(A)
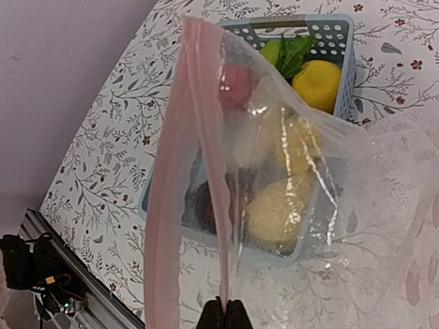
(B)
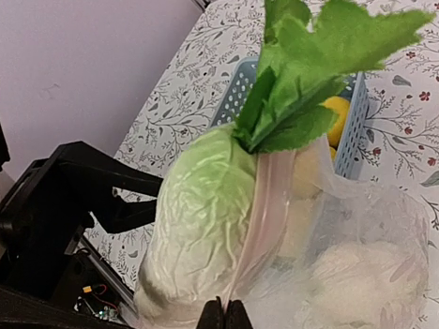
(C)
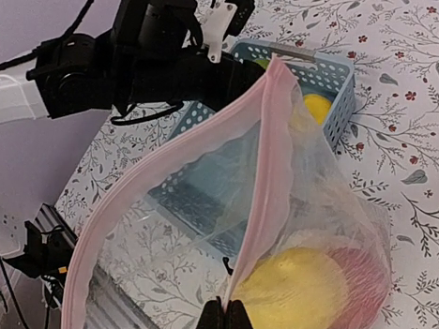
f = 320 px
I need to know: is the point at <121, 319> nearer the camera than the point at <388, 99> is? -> no
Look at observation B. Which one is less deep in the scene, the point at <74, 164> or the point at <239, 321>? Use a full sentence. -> Between the point at <74, 164> and the point at <239, 321>, the one more in the foreground is the point at <239, 321>.
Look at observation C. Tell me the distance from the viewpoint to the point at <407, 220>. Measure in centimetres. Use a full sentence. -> The image puts the point at <407, 220> at a depth of 33.7 cm.
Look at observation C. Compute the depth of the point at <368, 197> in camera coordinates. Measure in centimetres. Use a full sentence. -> Along the camera's viewing axis, the point at <368, 197> is 37.3 cm out.
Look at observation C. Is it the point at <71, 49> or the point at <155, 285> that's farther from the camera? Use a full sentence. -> Of the two, the point at <71, 49> and the point at <155, 285>, the farther is the point at <155, 285>.
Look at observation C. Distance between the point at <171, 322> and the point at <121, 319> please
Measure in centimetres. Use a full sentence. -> Measured point to point, the point at <171, 322> and the point at <121, 319> are 10.4 cm apart.
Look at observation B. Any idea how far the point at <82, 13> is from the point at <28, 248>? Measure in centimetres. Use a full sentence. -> The point at <82, 13> and the point at <28, 248> sit about 67.7 cm from each other.
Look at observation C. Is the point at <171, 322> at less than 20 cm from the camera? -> no
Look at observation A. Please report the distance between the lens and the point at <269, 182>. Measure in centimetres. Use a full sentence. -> Measured from the camera, the point at <269, 182> is 32.0 cm away.
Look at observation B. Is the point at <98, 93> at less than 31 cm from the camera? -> no
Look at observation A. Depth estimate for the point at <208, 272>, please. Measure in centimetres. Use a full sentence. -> The image puts the point at <208, 272> at a depth of 37.0 cm.
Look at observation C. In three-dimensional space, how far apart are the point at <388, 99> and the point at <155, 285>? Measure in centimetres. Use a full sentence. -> From the point at <388, 99> to the point at <155, 285> it is 45.0 cm.
